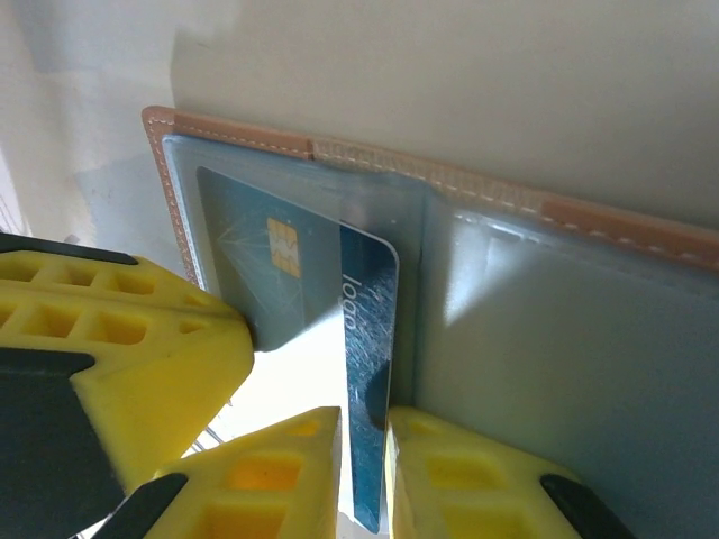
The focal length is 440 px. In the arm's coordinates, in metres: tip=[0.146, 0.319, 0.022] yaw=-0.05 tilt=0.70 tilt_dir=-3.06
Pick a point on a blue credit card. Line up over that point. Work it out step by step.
Blue credit card: at (285, 261)
Where the gripper would land: (366, 424)
Error right in the picture ~ -0.022 m
Error up in the picture ~ 0.032 m
Picture right, in the arm's axes = (cos(yaw), sin(yaw)) = (cos(-0.05), sin(-0.05)) = (0.999, -0.050)
Picture up, in the arm's axes = (-sin(yaw), cos(yaw)) = (0.050, 0.999)
Move = error right * picture right + error up * picture up = -0.022 * (0.999, -0.050) + 0.032 * (0.050, 0.999) = (-0.020, 0.033) m
Goal = tip + move = (0.146, 0.319) + (-0.020, 0.033) = (0.126, 0.352) m
Length of the move = sqrt((-0.020)**2 + 0.033**2) = 0.039 m
Already lined up (within 0.02 m)? 0.039 >= 0.02, so no
